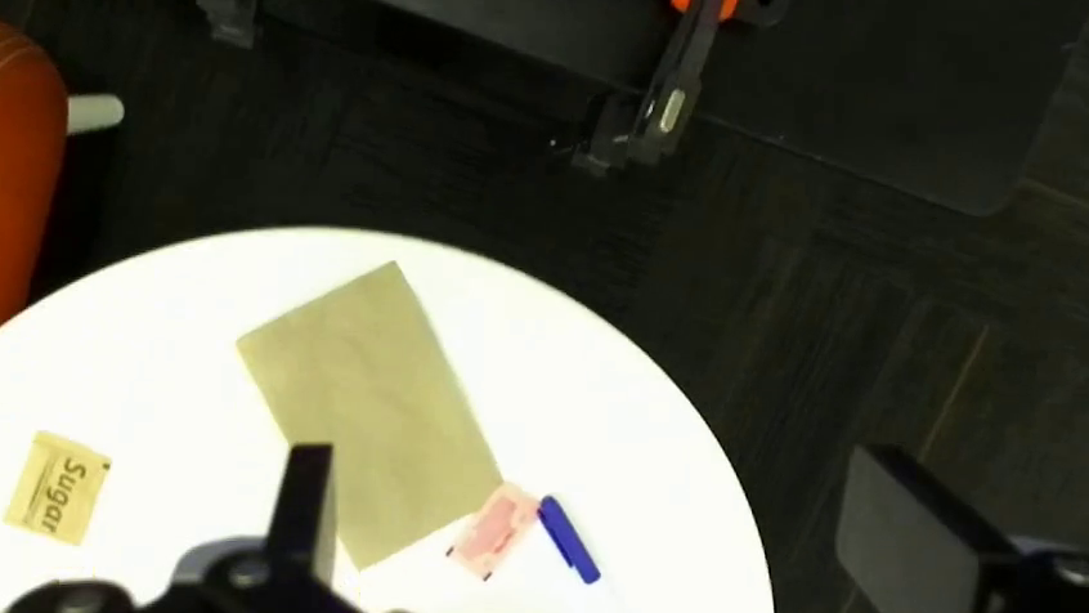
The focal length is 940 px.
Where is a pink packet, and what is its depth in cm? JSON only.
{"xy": [507, 517], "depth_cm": 58.8}
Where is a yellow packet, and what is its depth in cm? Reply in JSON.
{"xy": [67, 469], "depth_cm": 55.9}
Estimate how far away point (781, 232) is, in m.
1.327
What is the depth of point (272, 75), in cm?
123.3
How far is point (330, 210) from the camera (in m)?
1.278
